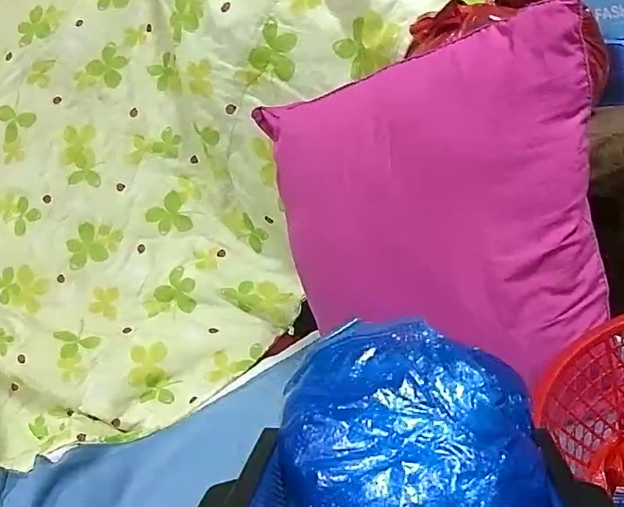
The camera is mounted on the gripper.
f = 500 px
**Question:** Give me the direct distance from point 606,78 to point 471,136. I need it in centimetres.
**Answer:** 25.6 cm.

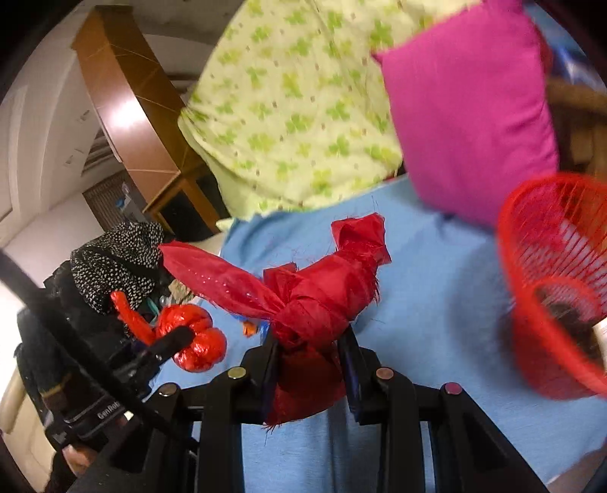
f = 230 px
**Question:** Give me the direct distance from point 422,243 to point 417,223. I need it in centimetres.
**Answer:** 7.8 cm.

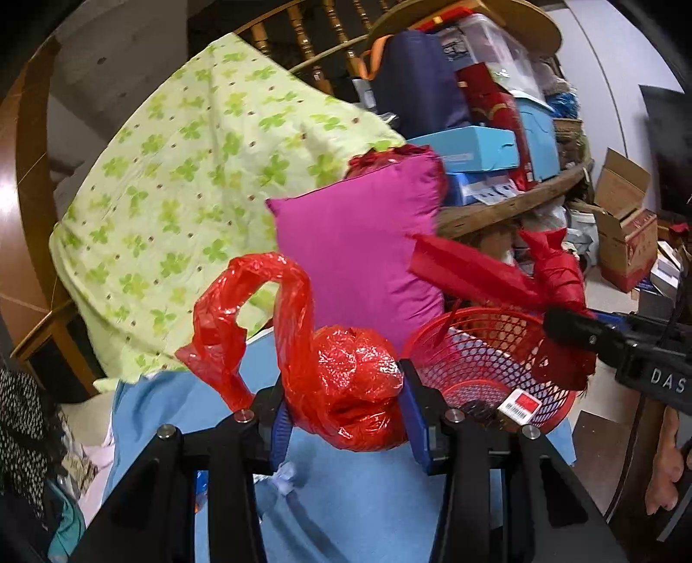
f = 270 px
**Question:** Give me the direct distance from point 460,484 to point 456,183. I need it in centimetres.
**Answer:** 62.6 cm.

